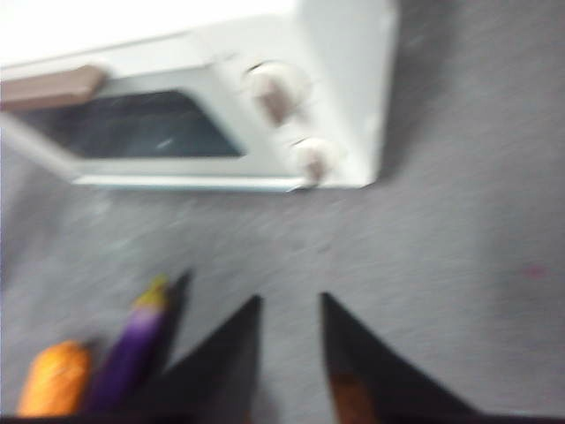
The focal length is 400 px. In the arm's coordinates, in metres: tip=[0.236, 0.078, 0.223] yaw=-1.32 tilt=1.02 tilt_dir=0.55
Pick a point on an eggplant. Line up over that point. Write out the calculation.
Eggplant: pixel (135, 345)
Where the gripper would land: (413, 399)
Offset right in the picture ≈ -0.214 m
Offset up in the picture ≈ 0.046 m
Picture right, in the arm's axes = (cos(yaw), sin(yaw)) = (cos(-1.32), sin(-1.32)) = (0.248, -0.969)
Picture up, in the arm's axes = (-sin(yaw), cos(yaw)) = (0.969, 0.248)
Move = offset right × picture right + offset up × picture up = -0.214 × (0.248, -0.969) + 0.046 × (0.969, 0.248) = (-0.008, 0.219) m
Goal = tip + move = (0.236, 0.078) + (-0.008, 0.219) = (0.228, 0.297) m
Length of the move = √((-0.008)² + 0.219²) = 0.219 m
Lined up already (within 0.02 m)? 0.219 ≥ 0.02, so no
